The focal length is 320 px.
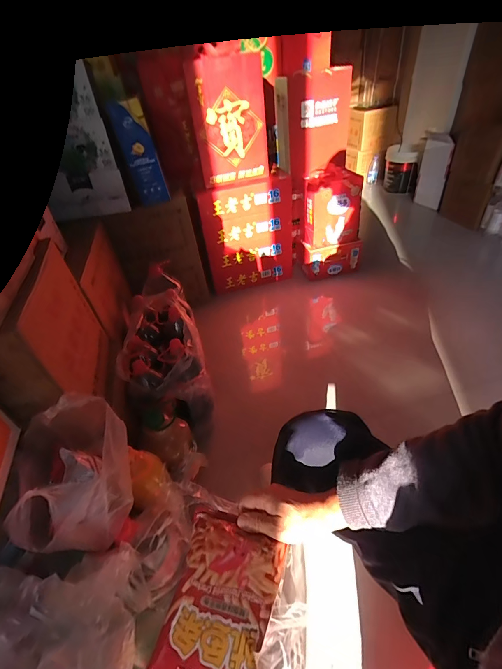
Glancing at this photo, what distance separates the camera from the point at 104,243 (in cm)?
112.3

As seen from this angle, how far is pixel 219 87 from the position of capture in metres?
1.130

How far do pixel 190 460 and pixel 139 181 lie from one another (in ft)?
3.149

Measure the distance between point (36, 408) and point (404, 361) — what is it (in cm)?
107.1

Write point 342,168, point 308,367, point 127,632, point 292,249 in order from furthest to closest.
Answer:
point 292,249
point 342,168
point 308,367
point 127,632

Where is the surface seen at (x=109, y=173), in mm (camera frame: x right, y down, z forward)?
(-490, -559, 1107)

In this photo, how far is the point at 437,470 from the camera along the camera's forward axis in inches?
12.90

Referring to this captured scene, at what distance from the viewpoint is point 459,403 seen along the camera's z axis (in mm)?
1029

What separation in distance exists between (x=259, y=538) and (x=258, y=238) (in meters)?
1.279

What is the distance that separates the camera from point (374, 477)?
1.157ft

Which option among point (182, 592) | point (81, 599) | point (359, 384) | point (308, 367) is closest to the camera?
point (182, 592)

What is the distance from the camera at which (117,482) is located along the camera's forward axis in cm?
53.5

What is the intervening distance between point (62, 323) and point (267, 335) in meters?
1.357

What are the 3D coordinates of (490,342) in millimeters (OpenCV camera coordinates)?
(930, 31, 1243)

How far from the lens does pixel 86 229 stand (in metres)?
1.063

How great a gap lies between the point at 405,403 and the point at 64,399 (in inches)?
37.87

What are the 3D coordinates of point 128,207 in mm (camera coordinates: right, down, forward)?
(-453, -468, 1183)

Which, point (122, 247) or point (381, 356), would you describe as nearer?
point (381, 356)

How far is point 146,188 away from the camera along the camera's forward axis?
115.7 centimetres

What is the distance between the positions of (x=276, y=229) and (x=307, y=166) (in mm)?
330

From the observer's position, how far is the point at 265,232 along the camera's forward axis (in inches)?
57.16

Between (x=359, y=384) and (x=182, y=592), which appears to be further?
(x=359, y=384)

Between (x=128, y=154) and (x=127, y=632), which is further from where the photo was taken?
(x=128, y=154)
